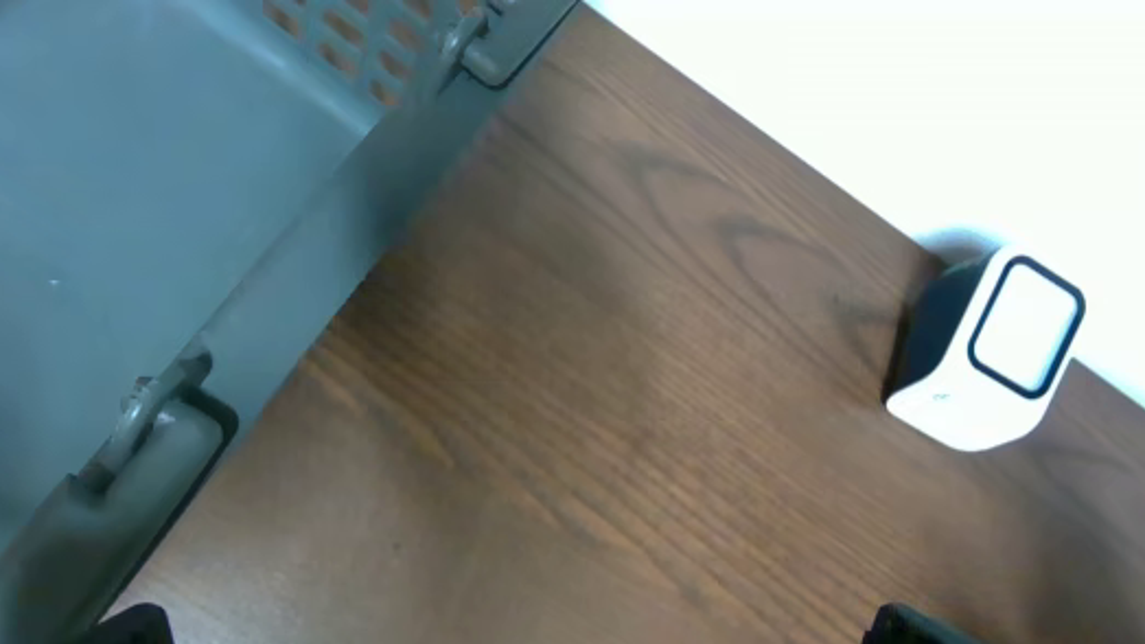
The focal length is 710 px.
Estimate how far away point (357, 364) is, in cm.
41.1
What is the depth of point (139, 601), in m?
0.35
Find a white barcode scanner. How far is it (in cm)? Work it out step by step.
Pixel: (1001, 309)
Edge pixels: (943, 440), (1027, 255)
Size in pixels = sqrt((1027 - 943)**2 + (440 - 255)**2) = 203 px
Physical size ~ 13.7 cm
Depth = focal length * physical size / size in pixels = 710 * 13.7 / 203 = 47.9 cm
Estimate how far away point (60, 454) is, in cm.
33.5
